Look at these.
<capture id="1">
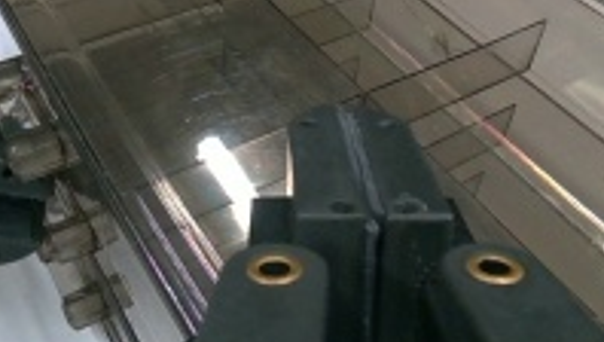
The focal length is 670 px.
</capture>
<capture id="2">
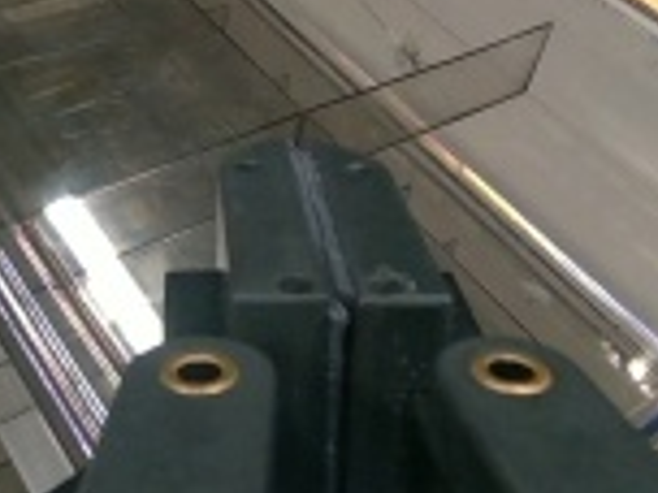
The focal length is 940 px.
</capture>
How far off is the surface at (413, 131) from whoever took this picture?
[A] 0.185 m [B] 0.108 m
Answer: A
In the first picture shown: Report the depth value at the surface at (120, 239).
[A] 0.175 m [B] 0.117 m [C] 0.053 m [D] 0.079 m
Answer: B
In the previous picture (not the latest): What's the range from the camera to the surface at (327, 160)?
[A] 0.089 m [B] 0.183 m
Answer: A
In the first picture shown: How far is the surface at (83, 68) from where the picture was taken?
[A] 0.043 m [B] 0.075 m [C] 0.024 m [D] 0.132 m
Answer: D
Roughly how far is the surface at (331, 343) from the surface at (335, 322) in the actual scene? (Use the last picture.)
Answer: 0.002 m
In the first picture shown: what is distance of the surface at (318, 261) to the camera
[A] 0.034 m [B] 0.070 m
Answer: B
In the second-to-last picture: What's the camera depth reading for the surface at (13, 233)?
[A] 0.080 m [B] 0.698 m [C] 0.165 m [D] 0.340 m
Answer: C
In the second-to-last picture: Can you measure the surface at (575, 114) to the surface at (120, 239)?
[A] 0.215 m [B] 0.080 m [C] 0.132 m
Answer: C
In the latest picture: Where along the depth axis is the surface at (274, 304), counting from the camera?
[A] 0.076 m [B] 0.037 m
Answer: A
